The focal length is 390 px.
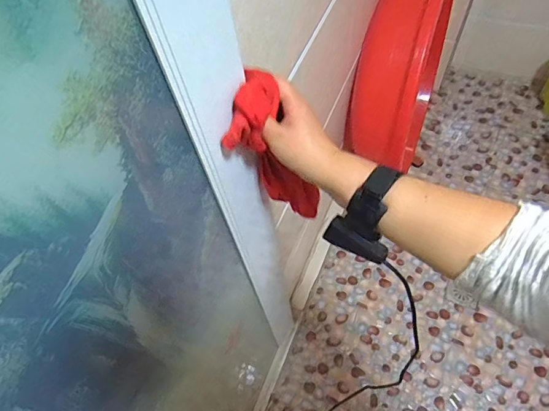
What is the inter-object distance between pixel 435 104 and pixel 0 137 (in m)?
1.904

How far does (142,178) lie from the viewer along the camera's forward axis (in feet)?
0.957

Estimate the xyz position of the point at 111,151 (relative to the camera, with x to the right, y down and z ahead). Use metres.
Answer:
(-0.104, -0.034, 0.252)

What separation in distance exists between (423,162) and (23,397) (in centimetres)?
161.5

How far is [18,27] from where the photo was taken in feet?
0.569

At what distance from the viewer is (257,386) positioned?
1224 mm

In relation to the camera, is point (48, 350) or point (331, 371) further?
point (331, 371)

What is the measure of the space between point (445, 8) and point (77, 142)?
4.738ft

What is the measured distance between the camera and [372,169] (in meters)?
0.393

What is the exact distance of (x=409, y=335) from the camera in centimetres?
127.3

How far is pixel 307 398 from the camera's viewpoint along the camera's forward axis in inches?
47.40

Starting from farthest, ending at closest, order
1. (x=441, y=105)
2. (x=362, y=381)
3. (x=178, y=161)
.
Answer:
1. (x=441, y=105)
2. (x=362, y=381)
3. (x=178, y=161)

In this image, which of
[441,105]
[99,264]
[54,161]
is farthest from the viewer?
[441,105]

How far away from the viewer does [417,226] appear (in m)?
0.360

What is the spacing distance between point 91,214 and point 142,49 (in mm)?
110

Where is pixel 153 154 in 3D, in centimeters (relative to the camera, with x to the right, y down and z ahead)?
(-9.1, -3.8, 29.5)

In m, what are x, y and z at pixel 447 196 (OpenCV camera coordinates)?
(0.158, -0.008, 0.359)

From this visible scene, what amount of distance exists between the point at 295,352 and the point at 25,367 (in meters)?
1.105

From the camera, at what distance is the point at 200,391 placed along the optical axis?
4.016 ft

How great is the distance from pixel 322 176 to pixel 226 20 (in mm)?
171

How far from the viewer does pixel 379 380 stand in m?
1.224

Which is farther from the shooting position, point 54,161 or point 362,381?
point 362,381

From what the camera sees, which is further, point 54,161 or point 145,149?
point 145,149
